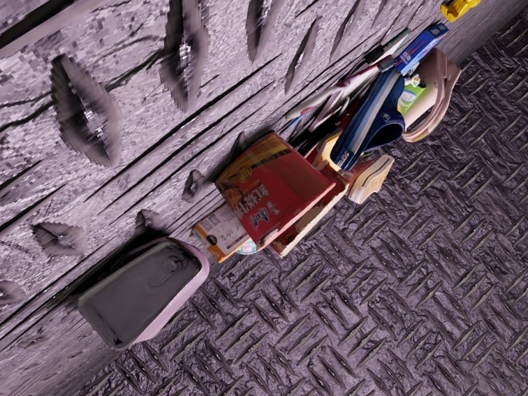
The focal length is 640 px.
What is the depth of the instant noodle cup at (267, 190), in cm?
85.4
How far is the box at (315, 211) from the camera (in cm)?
108.9
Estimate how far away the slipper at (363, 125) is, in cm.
108.0
